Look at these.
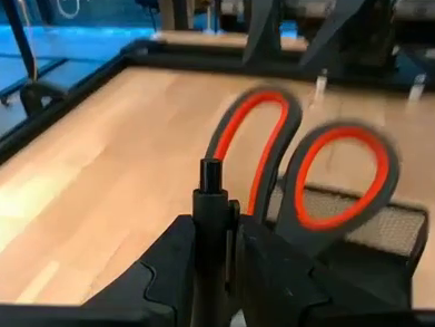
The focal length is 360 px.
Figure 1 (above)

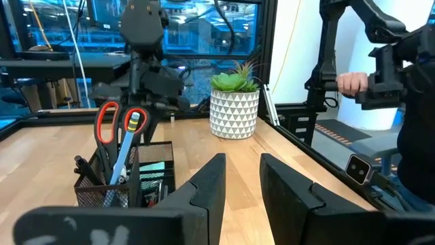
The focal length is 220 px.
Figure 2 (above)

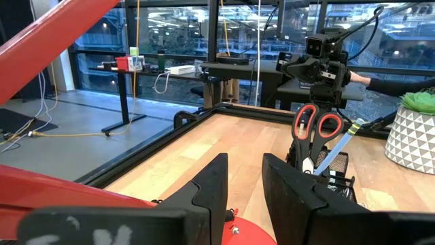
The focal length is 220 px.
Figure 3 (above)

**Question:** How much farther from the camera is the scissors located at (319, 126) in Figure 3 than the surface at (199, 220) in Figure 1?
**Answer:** 0.249m

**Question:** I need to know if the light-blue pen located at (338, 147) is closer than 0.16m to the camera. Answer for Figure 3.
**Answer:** no

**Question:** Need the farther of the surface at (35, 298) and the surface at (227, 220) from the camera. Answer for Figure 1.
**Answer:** the surface at (35, 298)

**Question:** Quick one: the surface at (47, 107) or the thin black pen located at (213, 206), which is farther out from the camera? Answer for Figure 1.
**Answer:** the surface at (47, 107)

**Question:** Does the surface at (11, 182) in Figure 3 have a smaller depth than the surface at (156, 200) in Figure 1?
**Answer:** yes

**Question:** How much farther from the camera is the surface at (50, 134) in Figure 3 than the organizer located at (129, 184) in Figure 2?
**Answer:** 2.310m

